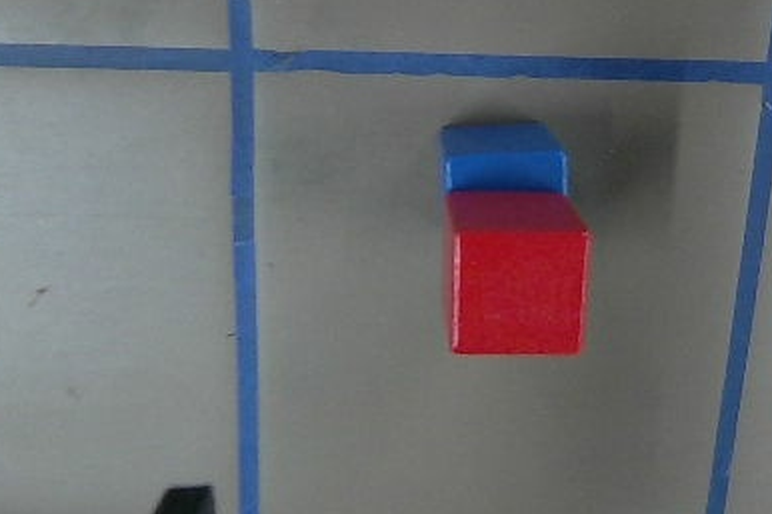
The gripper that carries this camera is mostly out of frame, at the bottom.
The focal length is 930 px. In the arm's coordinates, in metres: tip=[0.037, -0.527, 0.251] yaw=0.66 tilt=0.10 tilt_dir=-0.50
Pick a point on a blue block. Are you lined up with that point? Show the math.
Blue block: at (507, 157)
Going straight down, the gripper lands at: (426, 176)
Offset right in the picture ≈ 0.031 m
Offset up in the picture ≈ 0.017 m
Picture right, in the arm's axes = (cos(yaw), sin(yaw)) = (cos(0.66), sin(0.66)) = (0.790, 0.613)
Picture up, in the arm's axes = (-sin(yaw), cos(yaw)) = (-0.613, 0.790)
Move = offset right × picture right + offset up × picture up = 0.031 × (0.790, 0.613) + 0.017 × (-0.613, 0.790) = (0.014, 0.032) m
New position = tip + move = (0.037, -0.527) + (0.014, 0.032) = (0.051, -0.495) m
Length of the move = √(0.014² + 0.032²) = 0.035 m
Lined up (within 0.02 m)? 0.035 ≥ 0.02, so no
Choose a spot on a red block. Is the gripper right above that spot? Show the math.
Red block: at (515, 245)
Going straight down, the gripper lands at: (426, 176)
Offset right in the picture ≈ 0.027 m
Offset up in the picture ≈ -0.006 m
Picture right, in the arm's axes = (cos(yaw), sin(yaw)) = (cos(0.66), sin(0.66)) = (0.790, 0.613)
Picture up, in the arm's axes = (-sin(yaw), cos(yaw)) = (-0.613, 0.790)
Move = offset right × picture right + offset up × picture up = 0.027 × (0.790, 0.613) + (-0.006) × (-0.613, 0.790) = (0.025, 0.012) m
New position = tip + move = (0.037, -0.527) + (0.025, 0.012) = (0.062, -0.515) m
Length of the move = √(0.025² + 0.012²) = 0.028 m
Lined up (within 0.02 m)? 0.028 ≥ 0.02, so no
